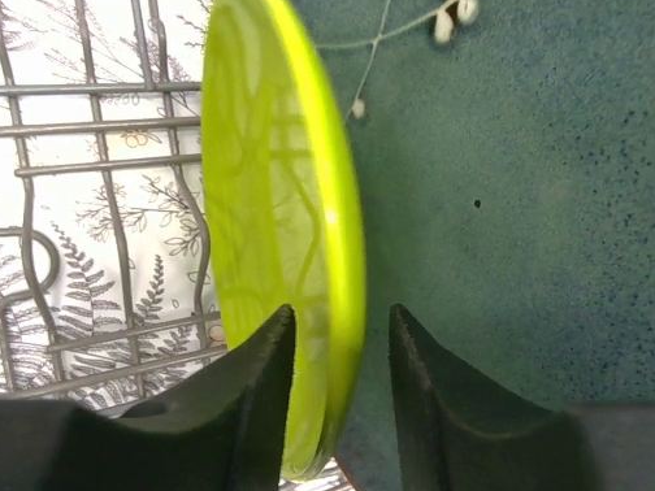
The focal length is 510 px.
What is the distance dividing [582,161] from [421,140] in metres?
0.057

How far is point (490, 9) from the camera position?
0.398ft

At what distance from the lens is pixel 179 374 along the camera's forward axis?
226 mm

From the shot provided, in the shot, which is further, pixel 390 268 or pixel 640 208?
pixel 390 268

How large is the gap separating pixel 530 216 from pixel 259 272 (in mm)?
111

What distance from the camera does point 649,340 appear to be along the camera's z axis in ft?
0.311

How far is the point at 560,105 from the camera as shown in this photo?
0.108 m

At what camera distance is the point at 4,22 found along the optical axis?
0.199 metres

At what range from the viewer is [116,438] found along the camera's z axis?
4.2 centimetres

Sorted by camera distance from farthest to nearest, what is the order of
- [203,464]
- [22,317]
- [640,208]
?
[22,317] > [640,208] > [203,464]

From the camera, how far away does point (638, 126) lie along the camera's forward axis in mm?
91

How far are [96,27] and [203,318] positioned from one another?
12.9 centimetres

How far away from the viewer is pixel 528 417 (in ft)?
0.223

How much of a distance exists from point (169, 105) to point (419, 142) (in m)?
0.121

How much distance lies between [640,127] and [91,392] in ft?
0.699

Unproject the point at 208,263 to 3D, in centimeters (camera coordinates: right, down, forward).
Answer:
(-5.3, 0.8, 23.2)

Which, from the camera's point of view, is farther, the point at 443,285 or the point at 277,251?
the point at 277,251

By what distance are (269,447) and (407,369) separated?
0.101 feet

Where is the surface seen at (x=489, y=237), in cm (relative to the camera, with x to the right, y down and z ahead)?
(4.3, -0.2, 13.4)

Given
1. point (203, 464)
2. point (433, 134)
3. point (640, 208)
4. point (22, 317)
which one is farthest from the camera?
point (22, 317)

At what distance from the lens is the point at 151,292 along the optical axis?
0.730ft

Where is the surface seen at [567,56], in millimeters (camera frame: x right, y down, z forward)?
(50, -39, 103)
